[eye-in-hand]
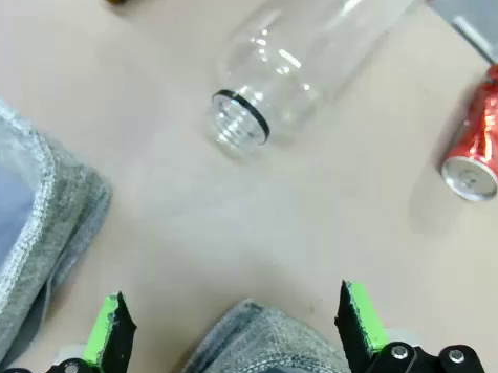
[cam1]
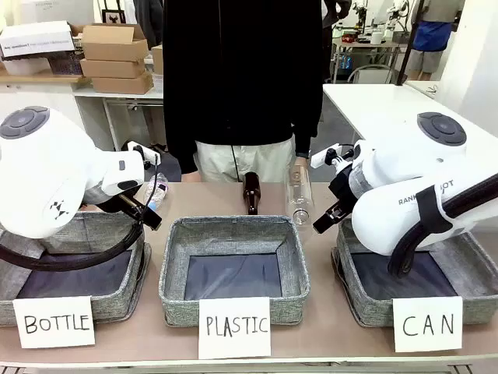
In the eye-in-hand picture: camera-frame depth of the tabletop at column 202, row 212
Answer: Depth: 25.3 centimeters.
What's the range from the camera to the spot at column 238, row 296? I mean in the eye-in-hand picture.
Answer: It's about 24.9 centimeters away.
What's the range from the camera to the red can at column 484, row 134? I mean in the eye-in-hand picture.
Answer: 26.1 centimeters.
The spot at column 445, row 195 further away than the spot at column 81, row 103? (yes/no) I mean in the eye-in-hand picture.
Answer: Yes.
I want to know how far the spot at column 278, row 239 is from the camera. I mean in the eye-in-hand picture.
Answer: The camera is 26.0 centimeters from the spot at column 278, row 239.
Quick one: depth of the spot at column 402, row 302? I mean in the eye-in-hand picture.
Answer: Maybe 27.3 centimeters.
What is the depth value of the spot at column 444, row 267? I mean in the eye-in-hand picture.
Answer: 28.5 centimeters, roughly.
